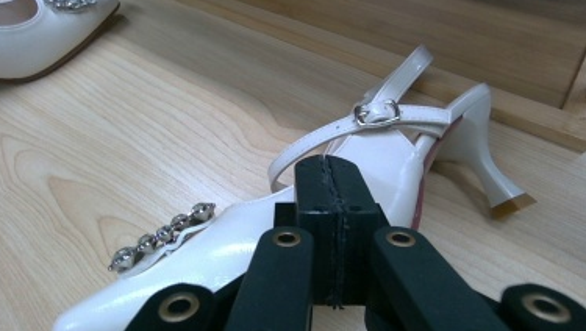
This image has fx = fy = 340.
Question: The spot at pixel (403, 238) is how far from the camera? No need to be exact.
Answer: About 72 mm.

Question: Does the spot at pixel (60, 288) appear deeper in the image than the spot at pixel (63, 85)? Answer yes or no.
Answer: No.

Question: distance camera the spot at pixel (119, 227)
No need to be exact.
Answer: Close to 200 mm.

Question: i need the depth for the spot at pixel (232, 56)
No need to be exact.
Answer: Maybe 289 mm.

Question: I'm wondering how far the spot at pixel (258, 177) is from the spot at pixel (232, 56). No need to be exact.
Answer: The distance is about 130 mm.

